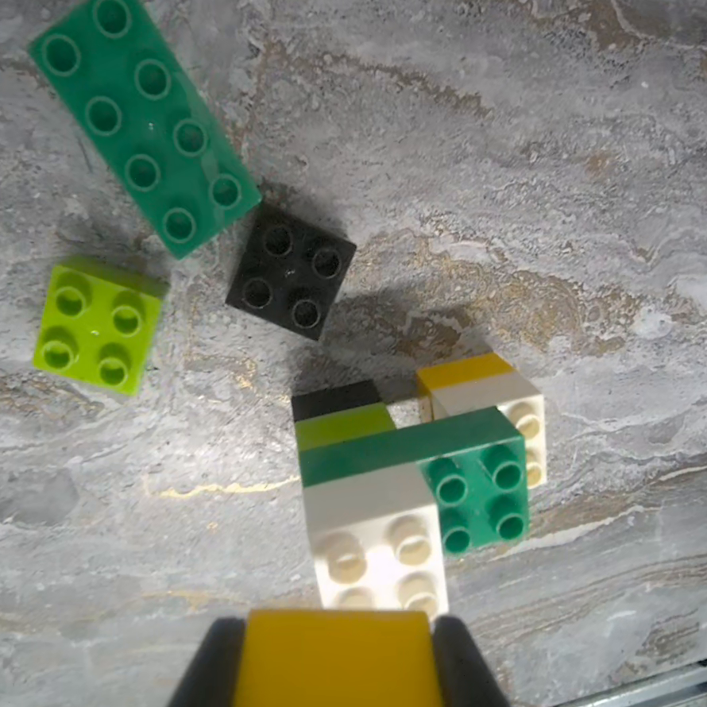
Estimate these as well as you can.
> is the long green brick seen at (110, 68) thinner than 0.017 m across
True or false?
false
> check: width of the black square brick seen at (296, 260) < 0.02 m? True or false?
false
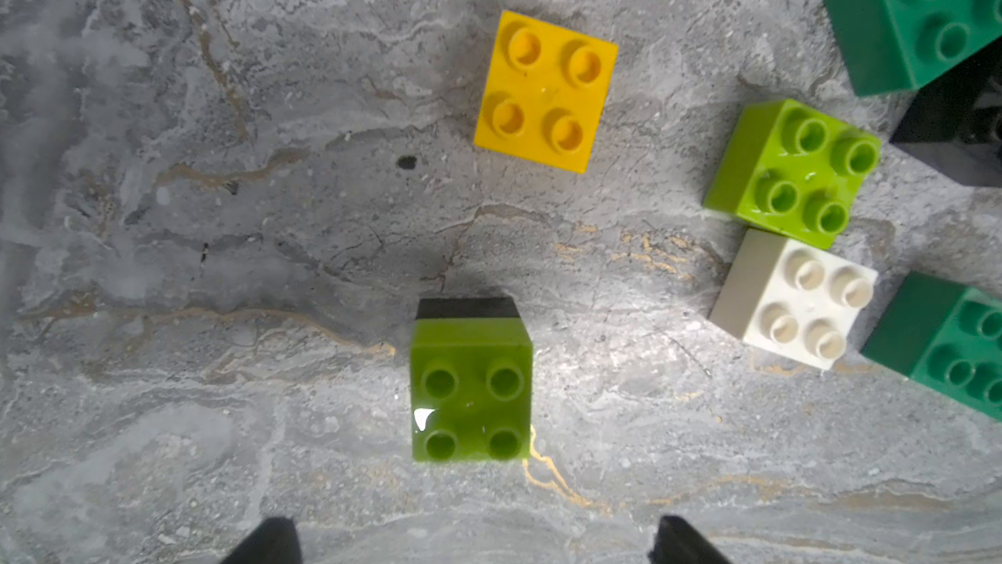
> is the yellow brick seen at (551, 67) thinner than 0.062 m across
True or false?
true
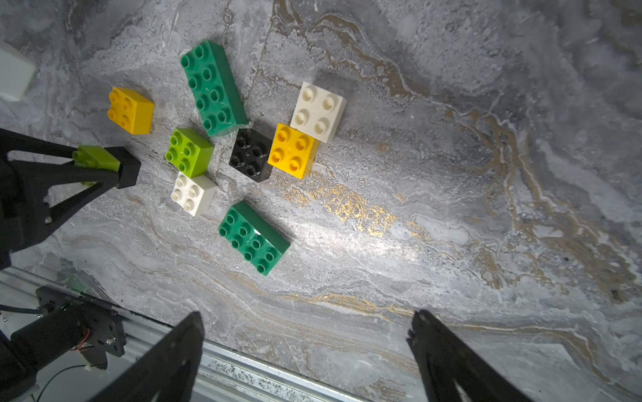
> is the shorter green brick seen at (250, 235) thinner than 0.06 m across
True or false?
true
